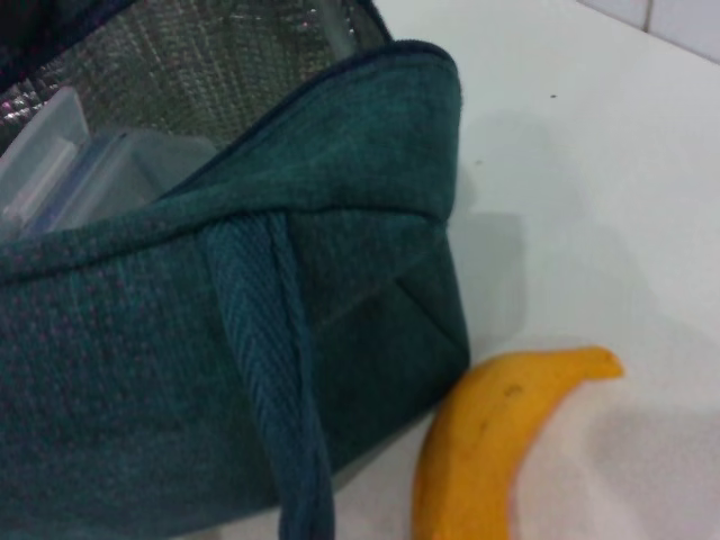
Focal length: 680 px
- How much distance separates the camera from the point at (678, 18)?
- 347mm.
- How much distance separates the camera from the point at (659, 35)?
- 362mm.
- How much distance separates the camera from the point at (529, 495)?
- 260mm.
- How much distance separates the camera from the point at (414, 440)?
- 279mm.
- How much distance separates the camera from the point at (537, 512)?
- 257mm.
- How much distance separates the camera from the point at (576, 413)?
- 274mm.
